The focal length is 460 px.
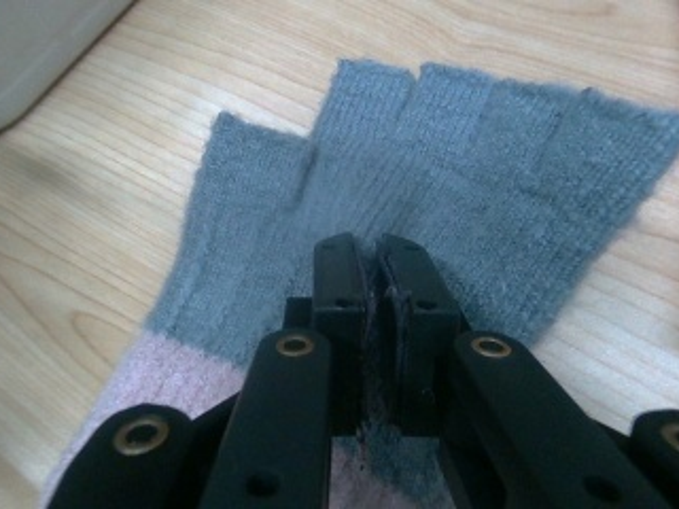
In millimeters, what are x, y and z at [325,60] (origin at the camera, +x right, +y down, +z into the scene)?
(-6, -85, 201)

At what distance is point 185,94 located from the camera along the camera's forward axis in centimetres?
19.8

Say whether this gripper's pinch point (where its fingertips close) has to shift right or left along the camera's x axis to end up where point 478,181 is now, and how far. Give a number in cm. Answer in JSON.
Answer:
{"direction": "right", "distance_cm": 3.2}

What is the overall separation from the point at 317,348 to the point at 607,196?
79 mm

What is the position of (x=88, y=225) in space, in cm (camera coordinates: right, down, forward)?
(-9.8, -1.1, 17.4)

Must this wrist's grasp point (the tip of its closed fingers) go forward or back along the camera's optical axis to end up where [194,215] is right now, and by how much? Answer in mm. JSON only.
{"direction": "forward", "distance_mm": 34}

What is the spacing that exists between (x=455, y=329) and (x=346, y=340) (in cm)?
1.7

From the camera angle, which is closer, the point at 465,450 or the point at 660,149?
the point at 465,450

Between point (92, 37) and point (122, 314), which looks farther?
point (92, 37)

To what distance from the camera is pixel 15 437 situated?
0.14 metres

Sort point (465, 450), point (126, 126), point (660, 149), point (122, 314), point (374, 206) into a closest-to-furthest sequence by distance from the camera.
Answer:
point (465, 450) → point (660, 149) → point (374, 206) → point (122, 314) → point (126, 126)

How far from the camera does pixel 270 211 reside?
0.442ft

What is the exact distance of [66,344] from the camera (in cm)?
15.6

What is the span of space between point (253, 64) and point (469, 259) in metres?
0.14

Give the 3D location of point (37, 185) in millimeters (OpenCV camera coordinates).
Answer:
(-124, -28, 183)

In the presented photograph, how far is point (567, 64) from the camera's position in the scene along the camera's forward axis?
193 millimetres

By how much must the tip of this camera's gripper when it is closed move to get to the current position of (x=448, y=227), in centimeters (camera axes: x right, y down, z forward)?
(2.4, -1.3, 0.7)

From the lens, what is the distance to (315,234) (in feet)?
0.42

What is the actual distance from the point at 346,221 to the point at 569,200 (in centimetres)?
5.5

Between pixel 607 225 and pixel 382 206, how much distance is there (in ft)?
0.17

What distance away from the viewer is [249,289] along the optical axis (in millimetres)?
124

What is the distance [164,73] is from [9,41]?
2.32 inches

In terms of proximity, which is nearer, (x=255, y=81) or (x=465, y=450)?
(x=465, y=450)

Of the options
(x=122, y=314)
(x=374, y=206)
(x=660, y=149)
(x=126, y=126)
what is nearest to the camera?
(x=660, y=149)

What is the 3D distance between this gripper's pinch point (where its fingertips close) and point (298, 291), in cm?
1.7

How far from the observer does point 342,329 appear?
74 millimetres

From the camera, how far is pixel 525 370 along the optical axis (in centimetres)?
6.5
